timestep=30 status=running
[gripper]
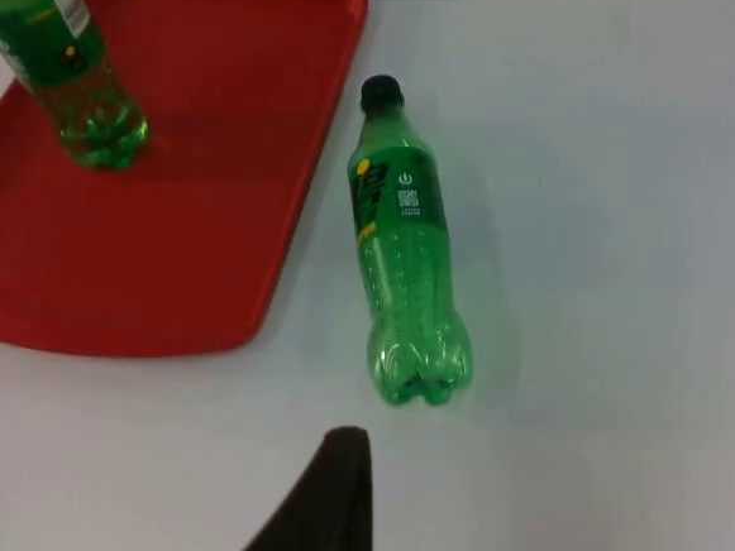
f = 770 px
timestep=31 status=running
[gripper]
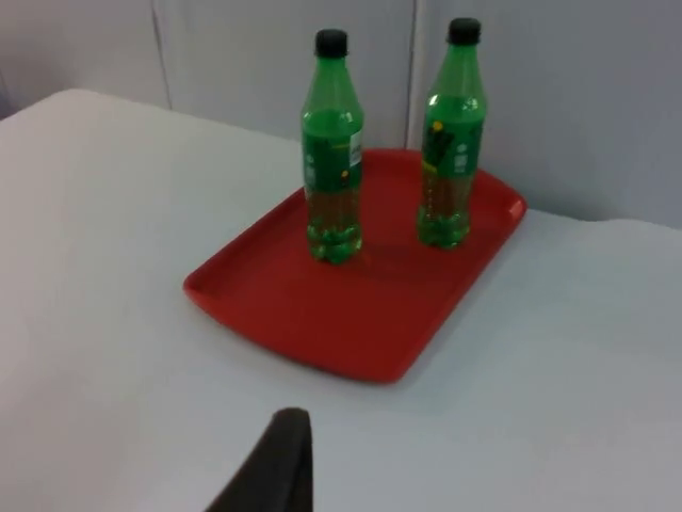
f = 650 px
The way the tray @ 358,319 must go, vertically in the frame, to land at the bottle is up.
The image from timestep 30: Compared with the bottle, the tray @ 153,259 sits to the left in the photo.
